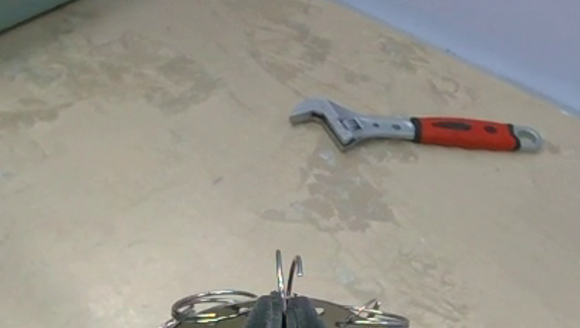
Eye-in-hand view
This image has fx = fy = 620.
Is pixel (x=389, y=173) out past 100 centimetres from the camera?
no
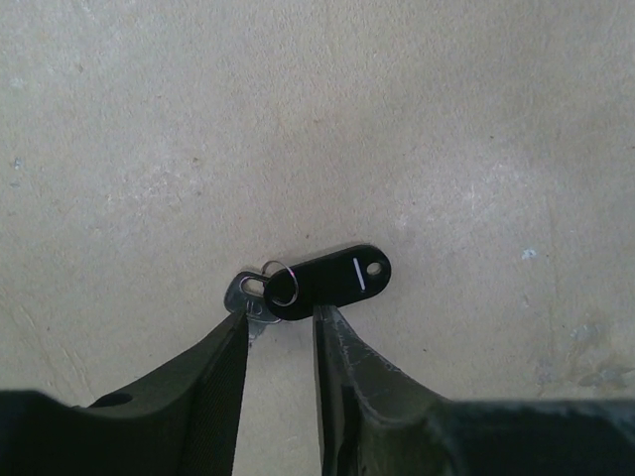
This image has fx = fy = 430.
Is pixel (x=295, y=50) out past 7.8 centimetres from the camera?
yes
